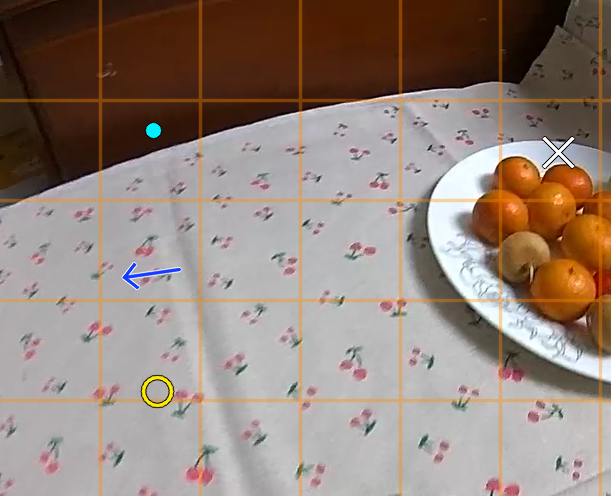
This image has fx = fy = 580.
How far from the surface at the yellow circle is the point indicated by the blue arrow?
Around 8.9 centimetres.
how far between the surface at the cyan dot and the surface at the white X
Around 30.3 centimetres.
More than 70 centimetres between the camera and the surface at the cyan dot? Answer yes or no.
No.
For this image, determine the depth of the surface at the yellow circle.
Around 26.5 centimetres.
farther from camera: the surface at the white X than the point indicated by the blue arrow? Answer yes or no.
Yes.
